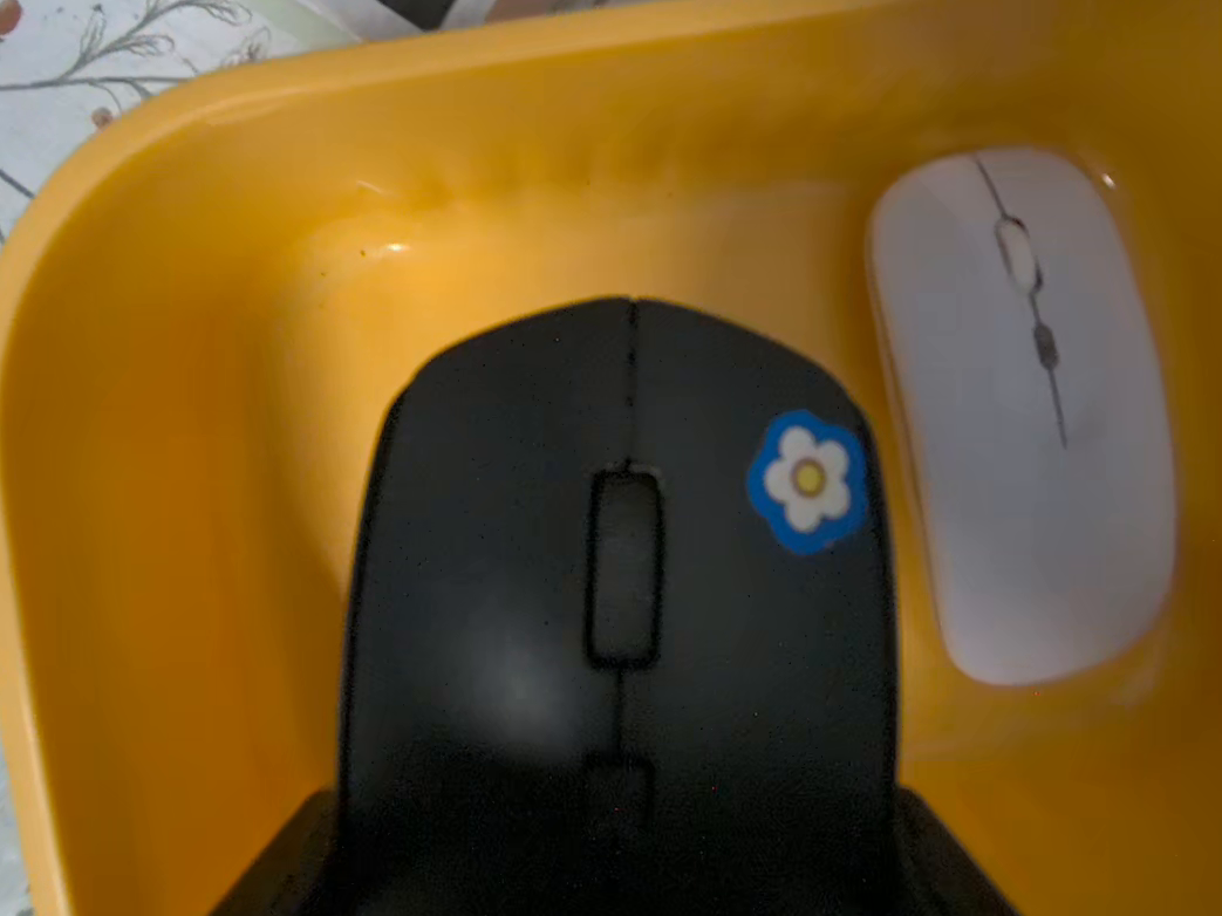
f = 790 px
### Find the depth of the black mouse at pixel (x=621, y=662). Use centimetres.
7.1 cm.

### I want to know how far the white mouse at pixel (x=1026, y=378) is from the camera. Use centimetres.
16.5 cm.

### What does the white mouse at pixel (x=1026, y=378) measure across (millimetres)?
56 mm.

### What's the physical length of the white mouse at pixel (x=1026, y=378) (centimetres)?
11.1 cm.

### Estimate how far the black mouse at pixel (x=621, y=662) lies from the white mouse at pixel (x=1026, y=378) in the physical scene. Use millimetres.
129 mm.

